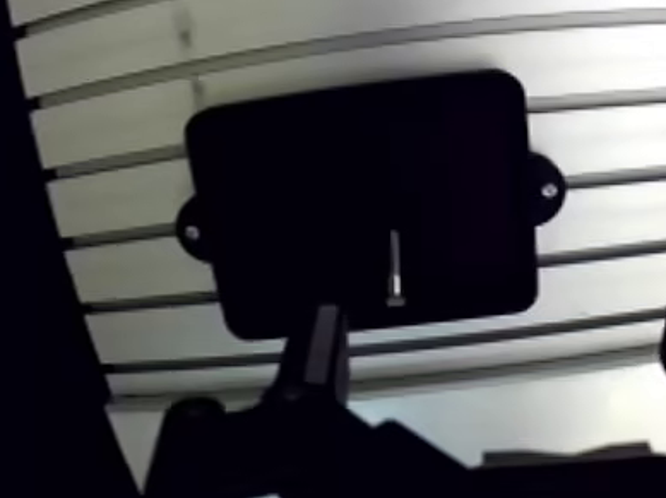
[INFO] real length of the black tray seen at (290,173) (cm): 24.2
[INFO] object width the black tray seen at (290,173) (cm): 15.0
[INFO] the counter seen at (355,21) observed depth (cm): 36.5
